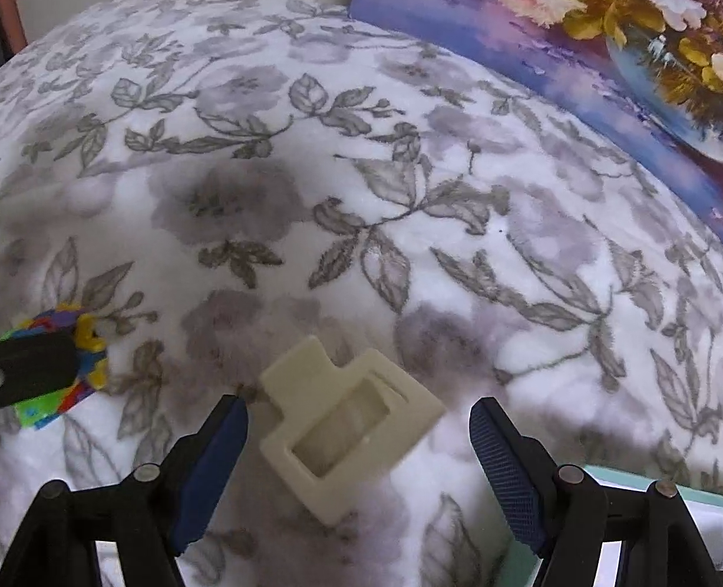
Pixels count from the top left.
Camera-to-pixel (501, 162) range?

19.6 centimetres

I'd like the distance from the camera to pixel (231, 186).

16.0 centimetres

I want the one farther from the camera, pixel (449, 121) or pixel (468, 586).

Pixel (449, 121)

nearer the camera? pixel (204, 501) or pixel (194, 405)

Pixel (204, 501)

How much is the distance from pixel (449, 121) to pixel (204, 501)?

23.2 centimetres

